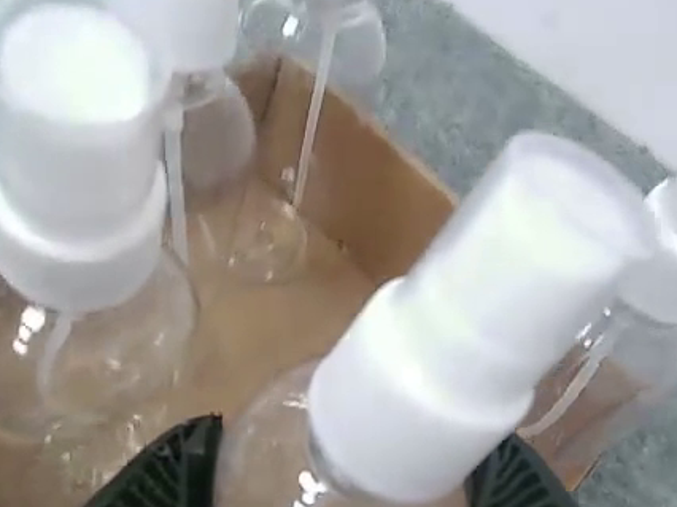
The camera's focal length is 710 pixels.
which nearer point (137,383) or the tops at (78,80) ... tops at (78,80)
point (7,78) camera distance (inches) ... 3
point (2,305) camera distance (inches) ... 4
range the tops at (78,80) to point (456,398) (inches) ... 2
point (81,121) distance from viewpoint (inches) ... 3
point (91,175) depth (inches) ... 3
